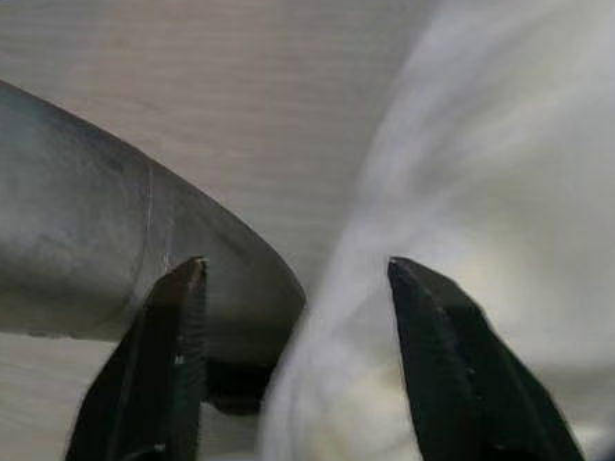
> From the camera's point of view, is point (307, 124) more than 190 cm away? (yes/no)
No
